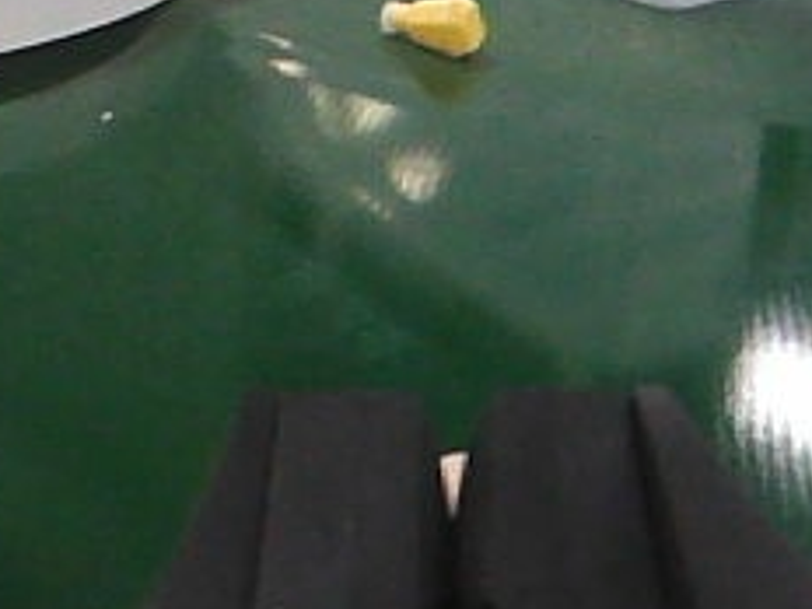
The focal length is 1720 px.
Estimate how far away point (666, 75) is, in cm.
72.3
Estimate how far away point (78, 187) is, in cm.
55.8
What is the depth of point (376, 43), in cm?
71.6
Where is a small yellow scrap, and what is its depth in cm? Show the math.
Pixel: (446, 26)
Edges: (383, 26), (484, 26)
Size in pixels = 484 - 383 = 101 px
Actual size ≈ 4.4 cm
Depth = focal length * actual size / size in pixels = 1720 * 4.4 / 101 = 74.9 cm
